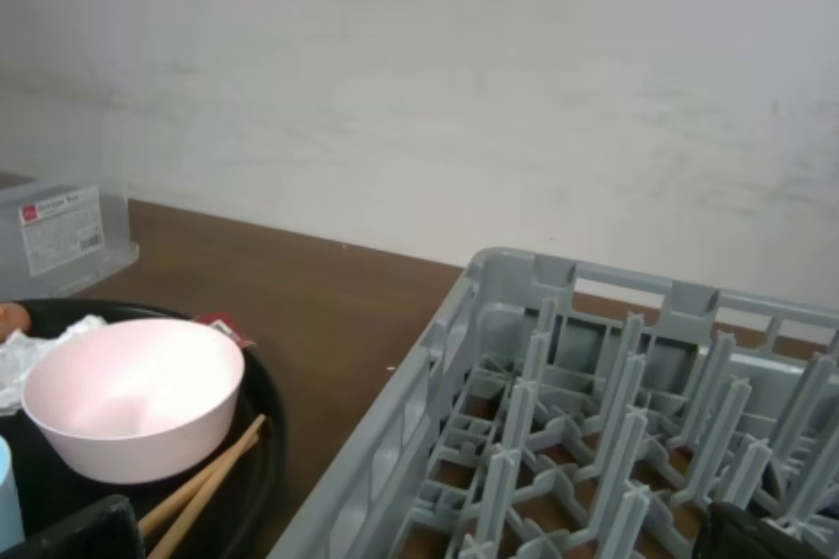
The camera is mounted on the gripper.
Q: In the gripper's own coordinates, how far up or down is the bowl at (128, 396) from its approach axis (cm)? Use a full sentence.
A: For the arm to point straight at the bowl at (128, 396), its up/down shift in the gripper frame is 13 cm down.
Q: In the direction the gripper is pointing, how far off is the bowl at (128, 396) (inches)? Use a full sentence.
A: For the fingertips to be even with the bowl at (128, 396), the arm must advance 10 in.
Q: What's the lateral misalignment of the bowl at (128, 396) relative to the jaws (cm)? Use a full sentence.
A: The TCP must translate sideways to align with the bowl at (128, 396), by 19 cm left.
